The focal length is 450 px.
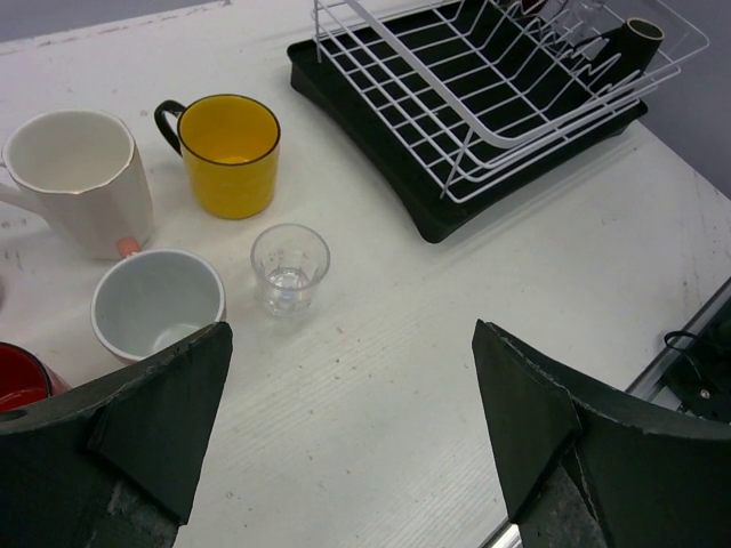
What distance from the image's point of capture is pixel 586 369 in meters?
0.449

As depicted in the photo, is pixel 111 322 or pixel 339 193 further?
pixel 339 193

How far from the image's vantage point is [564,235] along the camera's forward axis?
532 millimetres

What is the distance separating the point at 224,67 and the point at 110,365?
381mm

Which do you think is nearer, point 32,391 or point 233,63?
point 32,391

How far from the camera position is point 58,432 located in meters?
0.067

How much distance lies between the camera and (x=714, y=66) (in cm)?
62.1

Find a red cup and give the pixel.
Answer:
(13, 384)

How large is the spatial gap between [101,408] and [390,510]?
321 millimetres

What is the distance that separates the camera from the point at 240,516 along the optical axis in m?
0.325

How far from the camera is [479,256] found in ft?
1.602

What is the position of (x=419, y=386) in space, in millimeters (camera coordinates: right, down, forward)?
(43, 98, 402)

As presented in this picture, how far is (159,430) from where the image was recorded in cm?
9.6

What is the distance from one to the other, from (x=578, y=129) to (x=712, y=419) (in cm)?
35.8

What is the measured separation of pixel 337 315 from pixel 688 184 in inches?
22.09

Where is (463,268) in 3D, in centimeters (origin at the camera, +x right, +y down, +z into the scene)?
(9.7, -0.9, 47.6)

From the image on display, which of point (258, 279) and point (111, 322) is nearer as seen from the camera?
point (111, 322)

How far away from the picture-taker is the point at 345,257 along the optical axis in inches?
17.73
